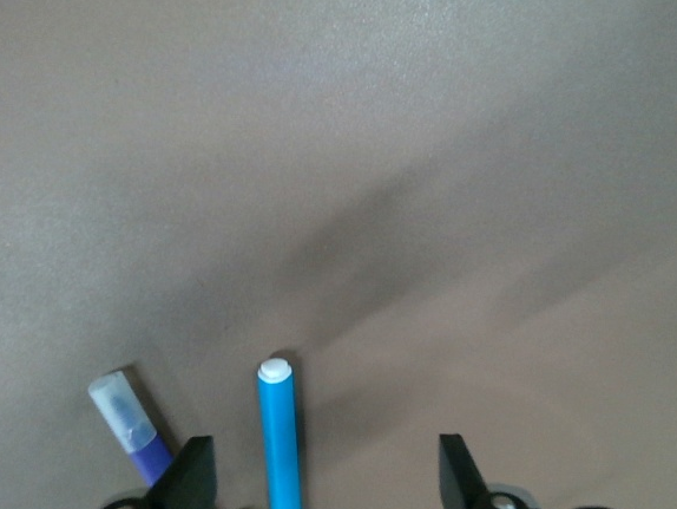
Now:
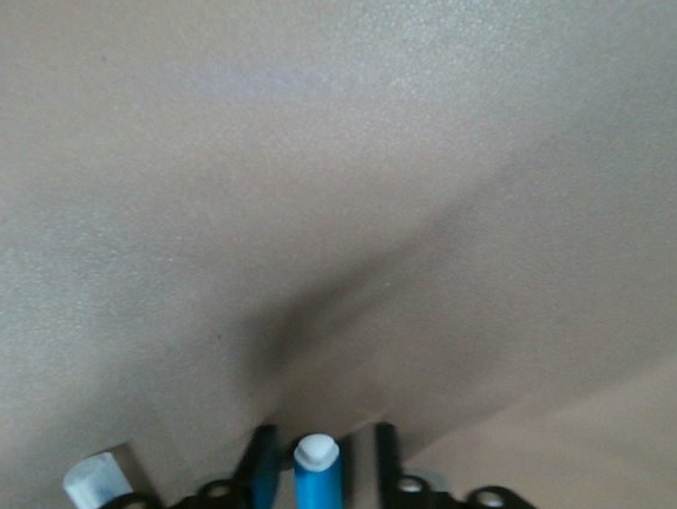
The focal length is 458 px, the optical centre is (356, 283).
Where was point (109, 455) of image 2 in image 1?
[120, 373]
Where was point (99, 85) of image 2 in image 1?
[113, 100]
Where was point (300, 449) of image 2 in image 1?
[261, 370]
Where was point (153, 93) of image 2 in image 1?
[153, 106]
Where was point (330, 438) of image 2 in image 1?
[285, 361]
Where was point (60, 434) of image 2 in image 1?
[83, 357]
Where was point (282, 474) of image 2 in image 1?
[250, 389]
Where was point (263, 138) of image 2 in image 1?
[233, 140]
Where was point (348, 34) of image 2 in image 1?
[293, 66]
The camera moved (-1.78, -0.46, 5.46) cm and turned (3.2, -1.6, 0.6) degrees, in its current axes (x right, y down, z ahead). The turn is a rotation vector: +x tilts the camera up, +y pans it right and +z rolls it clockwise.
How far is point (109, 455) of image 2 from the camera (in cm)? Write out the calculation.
Match in image 1: (120, 373)
Lens distortion: small
Without the rotation = (120, 373) rotated by (-3.2, 1.6, -0.6) degrees = (134, 401)
Parallax in y = 401 - 455 = -54 px
Pixels from centre = 401 - 283 = 118 px
Depth = (focal length · move down - pixels from centre · move ahead) / parallax = (458 · (-0.46) - 118 · 5.46) / (-54) = (-210.68 - 644.28) / (-54) = -854.96 / (-54) = 15.8 cm
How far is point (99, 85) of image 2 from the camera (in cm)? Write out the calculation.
Match in image 1: (113, 100)
Lens distortion: small
Without the rotation = (113, 100) rotated by (-3.2, 1.6, -0.6) degrees = (132, 134)
Parallax in y = 134 - 85 = 49 px
Pixels from centre = 134 - 283 = -149 px
Depth = (focal length · move down - pixels from centre · move ahead) / parallax = (458 · (-0.46) - (-149) · 5.46) / 49 = (-210.68 - (-813.54)) / 49 = 602.86 / 49 = 12.3 cm
